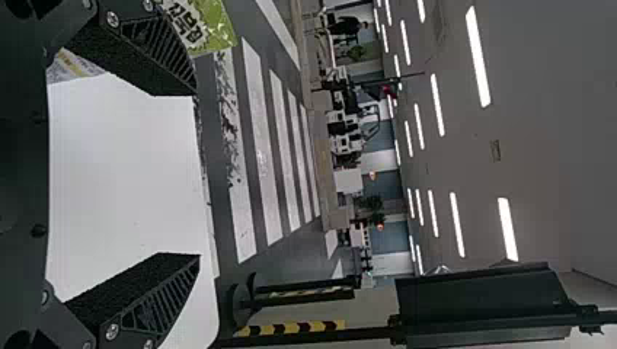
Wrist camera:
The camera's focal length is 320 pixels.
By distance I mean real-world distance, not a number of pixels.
As the crow flies, the spot at pixel (348, 103) to the spot at pixel (549, 314) is 30.9 feet.
The spot at pixel (61, 242) lies at roughly 1.2 feet from the camera.
From where the picture was taken, the spot at pixel (213, 297) is about 2.2 feet away.
The spot at pixel (486, 118) is at a depth of 13.3 feet.
Along the camera's viewing axis, the spot at pixel (549, 314) is 4.5 feet out.
Between the spot at pixel (285, 234) and the spot at pixel (348, 103), the one more in the foreground is the spot at pixel (285, 234).
The spot at pixel (508, 231) sits 12.6 feet from the camera.
The spot at pixel (285, 234) lies at a distance from the spot at pixel (486, 118) of about 9.8 feet.
